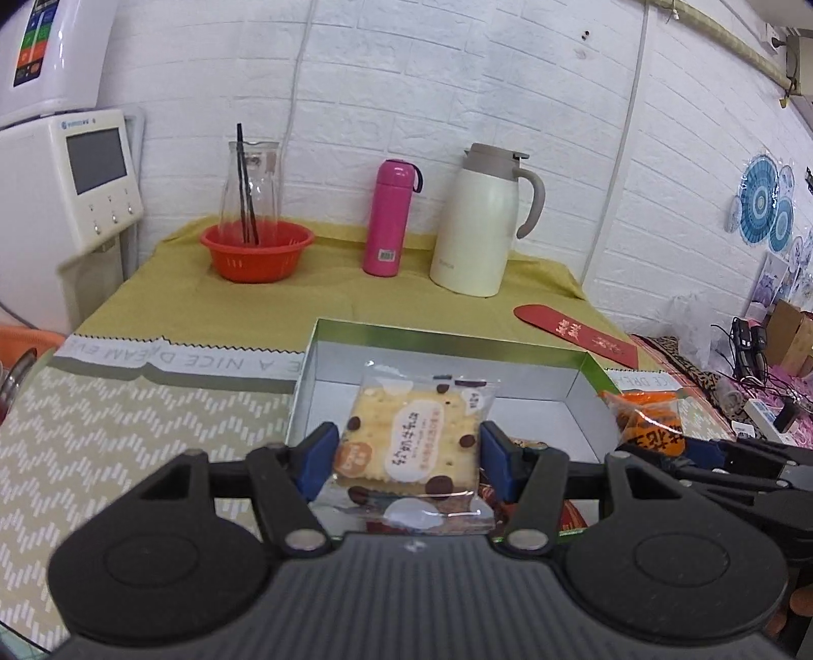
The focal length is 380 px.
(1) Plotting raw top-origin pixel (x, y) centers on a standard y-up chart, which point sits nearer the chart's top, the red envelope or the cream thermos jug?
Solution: The red envelope.
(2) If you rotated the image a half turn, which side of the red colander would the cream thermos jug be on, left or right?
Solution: Left.
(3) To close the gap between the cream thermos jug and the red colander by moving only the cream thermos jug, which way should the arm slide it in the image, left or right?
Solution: Left.
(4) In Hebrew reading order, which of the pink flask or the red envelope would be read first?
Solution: The red envelope.
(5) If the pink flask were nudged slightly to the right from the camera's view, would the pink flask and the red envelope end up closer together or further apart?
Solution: Closer together.
